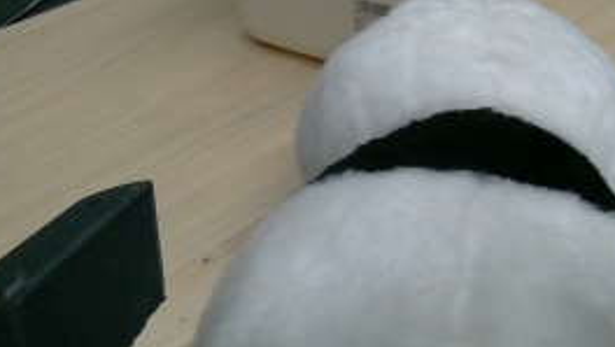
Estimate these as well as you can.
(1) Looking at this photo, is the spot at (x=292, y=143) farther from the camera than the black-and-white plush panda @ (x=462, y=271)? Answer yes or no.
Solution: Yes
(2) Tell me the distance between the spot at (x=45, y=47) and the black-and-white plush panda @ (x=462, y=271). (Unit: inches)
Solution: 15.9 inches
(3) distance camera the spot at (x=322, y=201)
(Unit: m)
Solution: 0.140 meters
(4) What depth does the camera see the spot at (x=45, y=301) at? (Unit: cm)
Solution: 6.5 centimeters
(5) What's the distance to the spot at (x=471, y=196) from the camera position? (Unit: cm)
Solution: 12.7 centimeters
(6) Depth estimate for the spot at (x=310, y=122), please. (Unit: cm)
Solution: 19.8 centimeters
